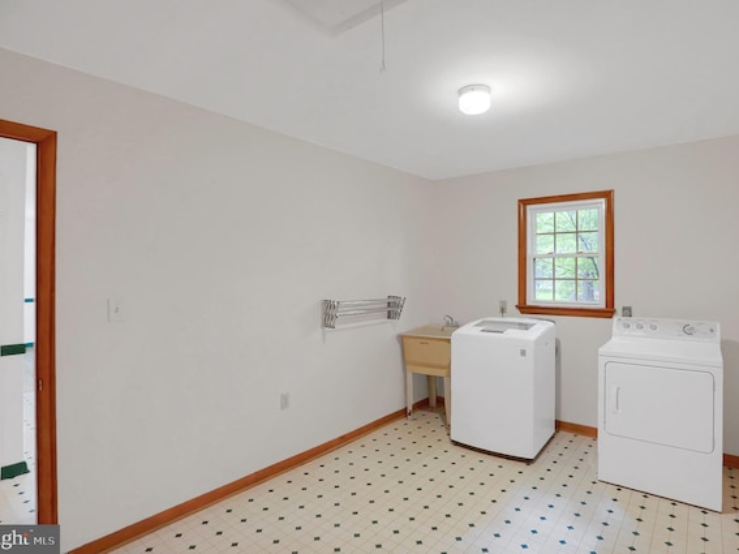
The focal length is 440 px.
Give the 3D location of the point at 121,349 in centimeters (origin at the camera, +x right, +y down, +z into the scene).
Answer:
(-131, 39, 236)

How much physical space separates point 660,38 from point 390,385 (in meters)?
3.29

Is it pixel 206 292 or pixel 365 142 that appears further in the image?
pixel 365 142

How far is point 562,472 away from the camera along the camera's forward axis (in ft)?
10.00

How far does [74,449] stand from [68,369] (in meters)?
0.39

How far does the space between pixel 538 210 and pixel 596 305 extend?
1001mm

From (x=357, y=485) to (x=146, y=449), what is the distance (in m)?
1.32

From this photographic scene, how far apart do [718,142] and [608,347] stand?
5.69 feet

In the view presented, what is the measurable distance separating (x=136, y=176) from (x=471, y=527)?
8.74 feet

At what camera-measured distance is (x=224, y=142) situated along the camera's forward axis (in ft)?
9.19

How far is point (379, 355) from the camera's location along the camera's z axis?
4.03 meters

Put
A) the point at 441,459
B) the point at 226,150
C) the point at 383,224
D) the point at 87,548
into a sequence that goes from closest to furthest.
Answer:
the point at 87,548, the point at 226,150, the point at 441,459, the point at 383,224

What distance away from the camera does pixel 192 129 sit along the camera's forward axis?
264 centimetres

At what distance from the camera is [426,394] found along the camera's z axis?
4.67 metres

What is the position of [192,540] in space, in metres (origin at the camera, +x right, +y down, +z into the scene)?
(-0.94, 1.40, 2.36)

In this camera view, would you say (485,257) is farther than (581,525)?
Yes

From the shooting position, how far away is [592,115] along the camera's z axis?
2713mm

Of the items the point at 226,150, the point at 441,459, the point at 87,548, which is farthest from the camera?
the point at 441,459

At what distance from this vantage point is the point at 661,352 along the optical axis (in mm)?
2740

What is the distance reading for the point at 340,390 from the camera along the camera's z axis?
3626mm

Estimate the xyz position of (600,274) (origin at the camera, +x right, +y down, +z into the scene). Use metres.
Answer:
(1.98, -0.02, 3.65)

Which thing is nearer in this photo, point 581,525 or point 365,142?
point 581,525

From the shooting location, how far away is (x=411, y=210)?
442cm
